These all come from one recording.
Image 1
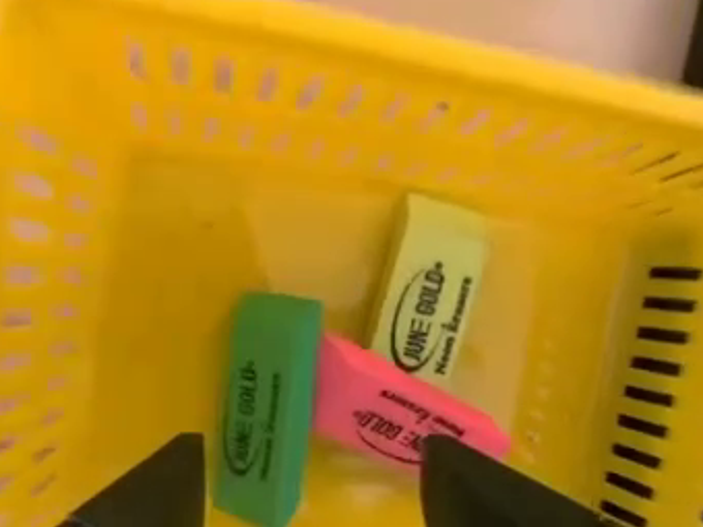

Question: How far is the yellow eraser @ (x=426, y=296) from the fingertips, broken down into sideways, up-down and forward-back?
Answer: right: 2.6 cm; up: 1.3 cm; forward: 4.9 cm

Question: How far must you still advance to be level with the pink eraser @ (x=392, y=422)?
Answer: ~3.1 cm

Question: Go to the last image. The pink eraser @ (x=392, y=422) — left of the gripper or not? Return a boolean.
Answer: false

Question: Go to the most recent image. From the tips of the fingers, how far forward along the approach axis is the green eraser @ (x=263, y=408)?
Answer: ~3.0 cm

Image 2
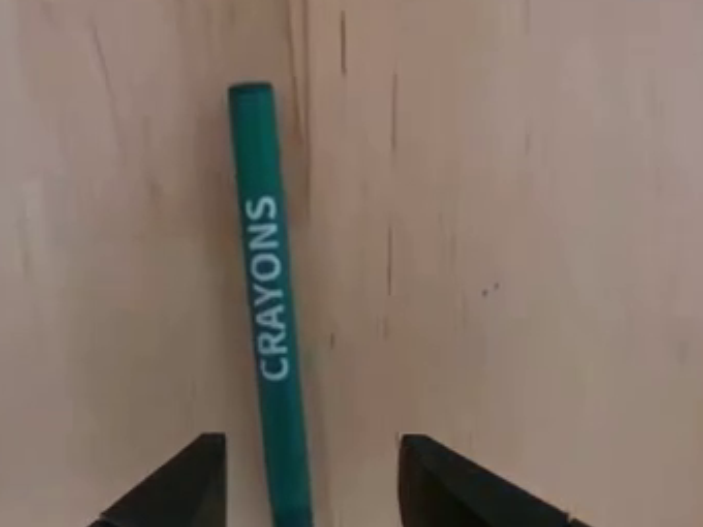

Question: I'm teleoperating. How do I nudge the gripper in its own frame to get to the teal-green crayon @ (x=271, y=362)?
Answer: left: 0.9 cm; up: 1.2 cm; forward: 1.3 cm

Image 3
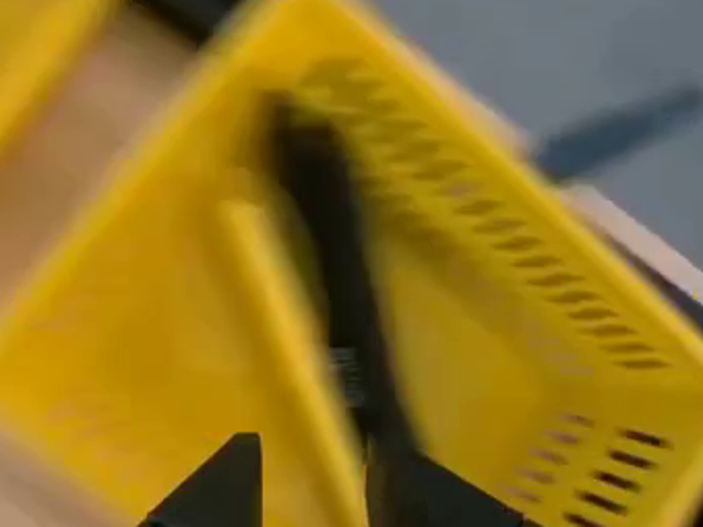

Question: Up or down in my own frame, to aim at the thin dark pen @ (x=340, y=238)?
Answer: up

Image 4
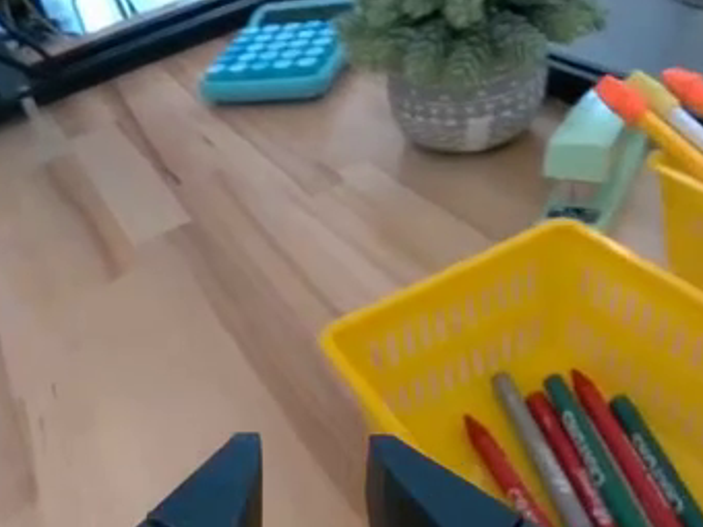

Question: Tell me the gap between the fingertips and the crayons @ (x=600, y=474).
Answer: ~16.2 cm

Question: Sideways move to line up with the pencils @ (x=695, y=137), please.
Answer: right: 16.5 cm

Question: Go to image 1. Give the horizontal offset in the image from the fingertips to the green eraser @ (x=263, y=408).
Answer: left: 1.0 cm

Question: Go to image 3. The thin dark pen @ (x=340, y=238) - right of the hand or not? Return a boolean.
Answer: true

